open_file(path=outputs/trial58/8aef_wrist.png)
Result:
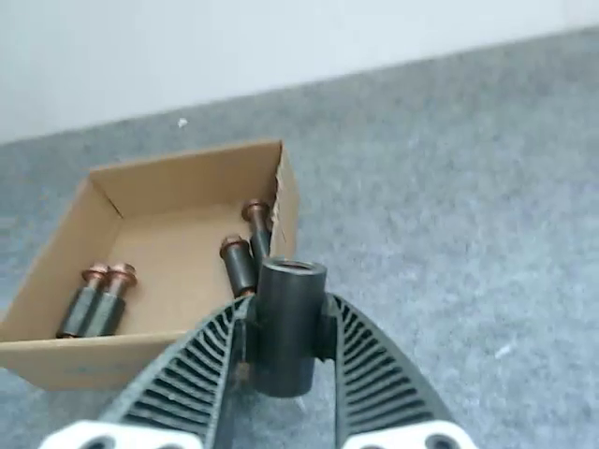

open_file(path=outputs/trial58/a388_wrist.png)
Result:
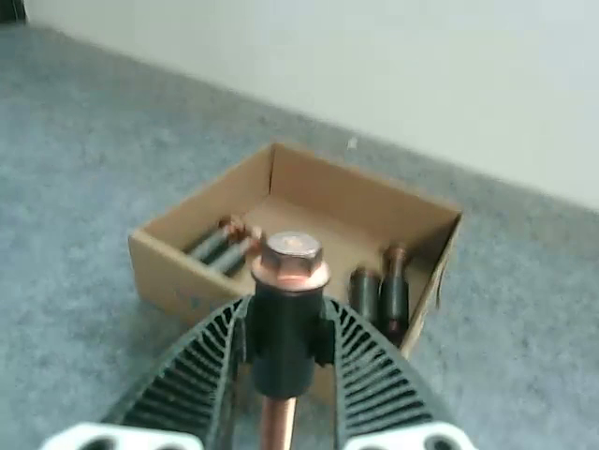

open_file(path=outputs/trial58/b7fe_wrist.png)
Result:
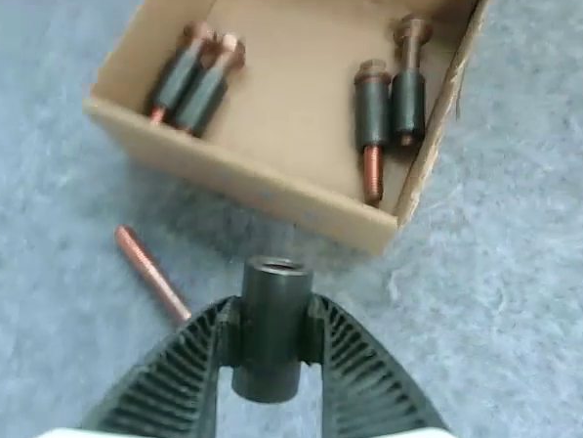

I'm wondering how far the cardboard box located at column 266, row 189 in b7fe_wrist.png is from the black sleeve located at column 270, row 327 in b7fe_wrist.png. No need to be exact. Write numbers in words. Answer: Nine centimetres.
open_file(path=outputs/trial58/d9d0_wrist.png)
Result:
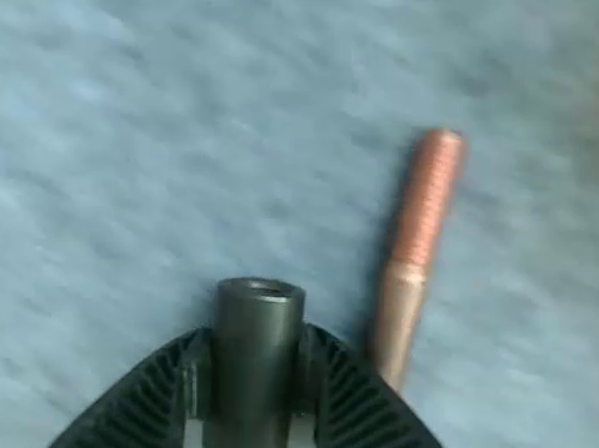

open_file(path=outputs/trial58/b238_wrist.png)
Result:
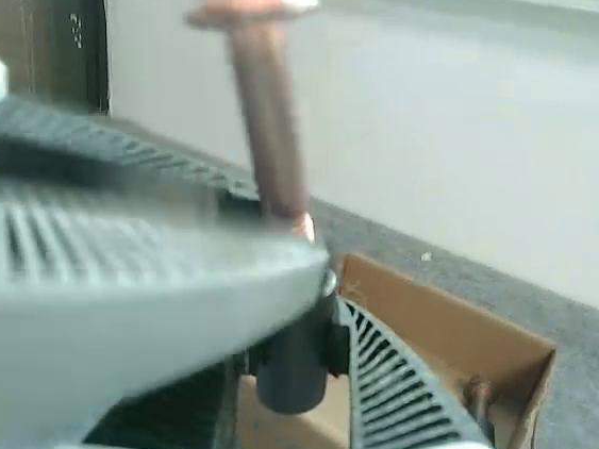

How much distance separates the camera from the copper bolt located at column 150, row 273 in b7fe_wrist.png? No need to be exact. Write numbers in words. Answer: Twenty-two centimetres.
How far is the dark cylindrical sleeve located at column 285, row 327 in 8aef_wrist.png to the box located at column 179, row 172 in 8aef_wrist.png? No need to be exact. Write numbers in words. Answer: Twenty-three centimetres.
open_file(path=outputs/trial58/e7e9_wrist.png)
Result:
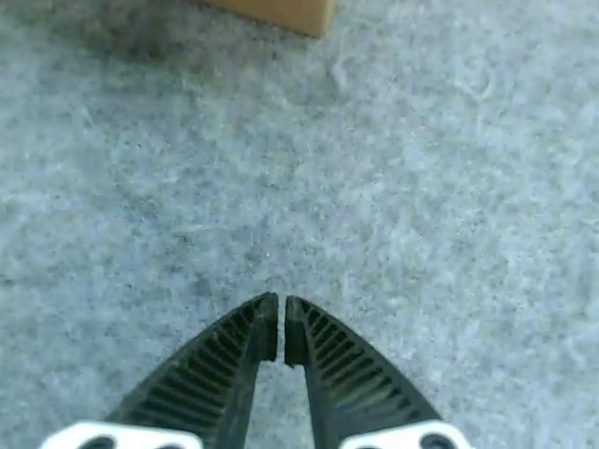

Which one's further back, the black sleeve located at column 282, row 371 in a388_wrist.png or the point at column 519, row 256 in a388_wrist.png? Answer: The point at column 519, row 256 in a388_wrist.png.
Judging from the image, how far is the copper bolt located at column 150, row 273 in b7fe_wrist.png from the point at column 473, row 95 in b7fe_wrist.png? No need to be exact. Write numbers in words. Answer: Twenty centimetres.
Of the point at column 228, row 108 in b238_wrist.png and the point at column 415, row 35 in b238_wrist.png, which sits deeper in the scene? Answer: The point at column 228, row 108 in b238_wrist.png.
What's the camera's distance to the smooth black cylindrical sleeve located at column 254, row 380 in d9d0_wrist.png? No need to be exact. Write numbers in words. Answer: Eleven centimetres.
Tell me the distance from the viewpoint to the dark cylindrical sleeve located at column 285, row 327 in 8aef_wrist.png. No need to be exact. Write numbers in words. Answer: Twelve centimetres.
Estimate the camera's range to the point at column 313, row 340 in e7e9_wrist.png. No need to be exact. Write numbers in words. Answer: Eleven centimetres.
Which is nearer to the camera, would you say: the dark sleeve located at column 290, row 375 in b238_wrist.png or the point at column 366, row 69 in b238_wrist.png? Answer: The dark sleeve located at column 290, row 375 in b238_wrist.png.
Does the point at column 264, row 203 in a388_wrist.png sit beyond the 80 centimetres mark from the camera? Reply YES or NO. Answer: NO.
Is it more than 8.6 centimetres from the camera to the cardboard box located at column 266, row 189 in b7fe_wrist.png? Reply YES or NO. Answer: YES.
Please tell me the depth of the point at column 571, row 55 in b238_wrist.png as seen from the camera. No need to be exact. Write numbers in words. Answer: Thirty-eight centimetres.
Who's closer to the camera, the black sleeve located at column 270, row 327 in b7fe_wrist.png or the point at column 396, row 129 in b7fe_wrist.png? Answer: The black sleeve located at column 270, row 327 in b7fe_wrist.png.
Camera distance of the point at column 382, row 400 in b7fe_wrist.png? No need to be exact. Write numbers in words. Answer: Eight centimetres.
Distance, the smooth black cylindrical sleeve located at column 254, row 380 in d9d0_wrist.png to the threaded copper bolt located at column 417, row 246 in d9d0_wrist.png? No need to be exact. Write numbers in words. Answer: Four centimetres.
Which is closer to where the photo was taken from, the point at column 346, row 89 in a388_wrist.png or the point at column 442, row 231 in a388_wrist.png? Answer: The point at column 442, row 231 in a388_wrist.png.
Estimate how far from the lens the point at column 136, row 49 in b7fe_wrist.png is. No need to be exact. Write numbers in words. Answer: Twenty-three centimetres.
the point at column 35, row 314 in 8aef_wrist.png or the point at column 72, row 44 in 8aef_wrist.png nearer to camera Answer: The point at column 35, row 314 in 8aef_wrist.png.
